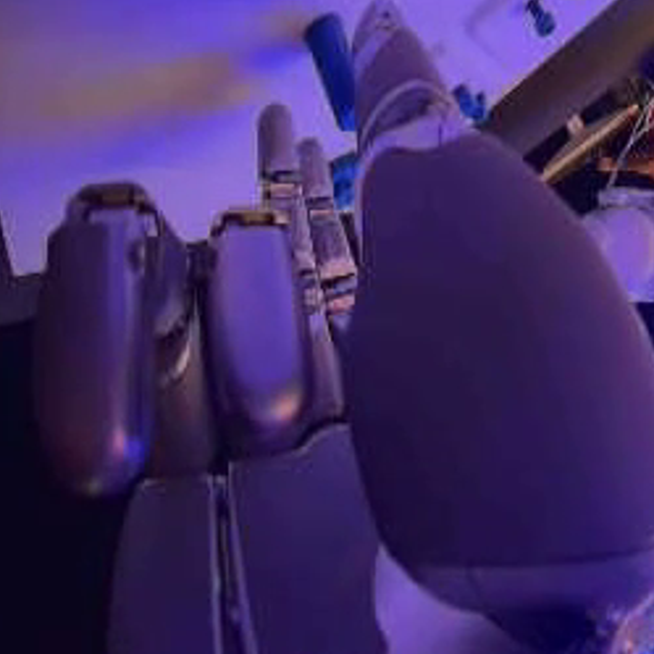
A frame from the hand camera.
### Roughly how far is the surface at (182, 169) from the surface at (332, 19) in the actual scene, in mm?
approx. 110 millimetres

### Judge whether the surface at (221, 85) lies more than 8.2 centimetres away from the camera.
yes

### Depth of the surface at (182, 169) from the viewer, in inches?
approx. 7.4 inches

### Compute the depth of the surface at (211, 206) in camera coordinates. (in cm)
approx. 24.2 centimetres

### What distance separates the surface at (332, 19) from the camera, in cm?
approx. 12.2 centimetres

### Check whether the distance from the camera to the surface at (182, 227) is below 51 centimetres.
yes

